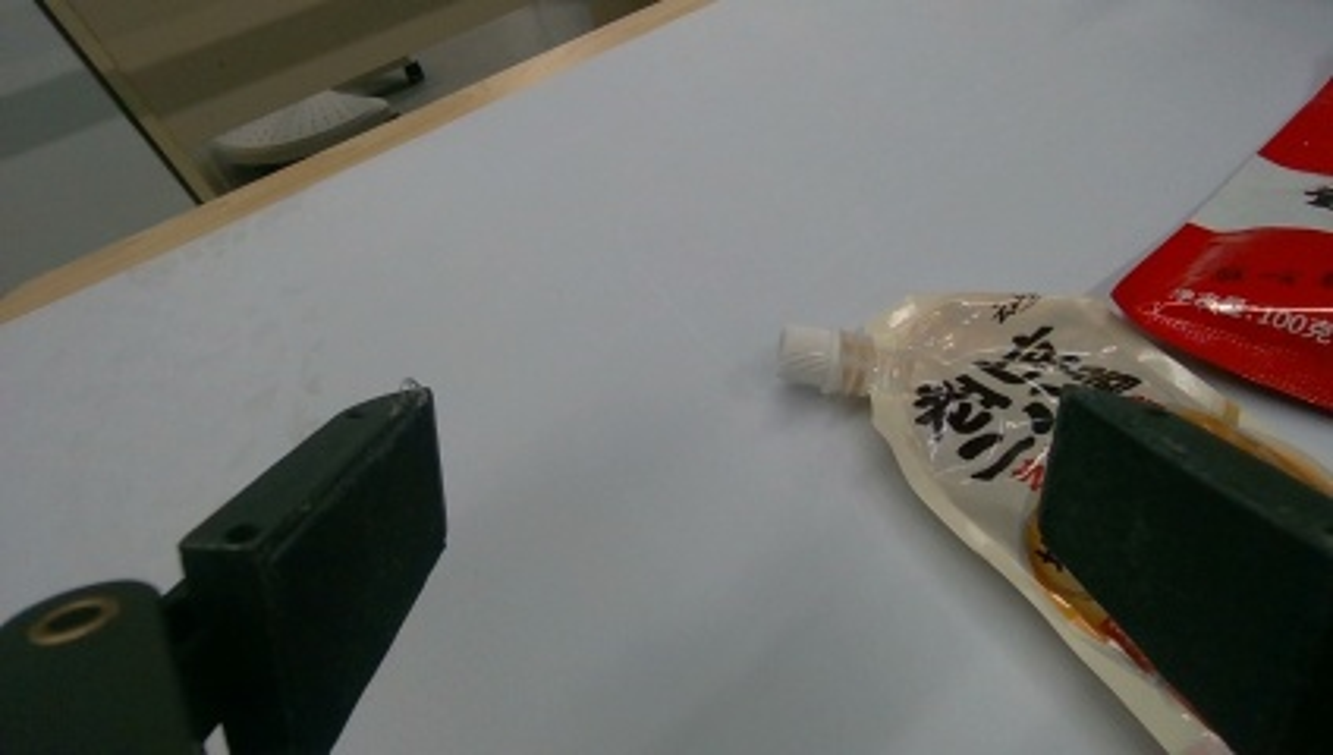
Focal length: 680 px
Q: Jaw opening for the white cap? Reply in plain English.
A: It's about 1.7 cm across.
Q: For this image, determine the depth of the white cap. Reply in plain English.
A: I'd estimate 20.2 cm.
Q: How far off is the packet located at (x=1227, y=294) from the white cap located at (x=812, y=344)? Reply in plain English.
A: Just about 11.9 cm.
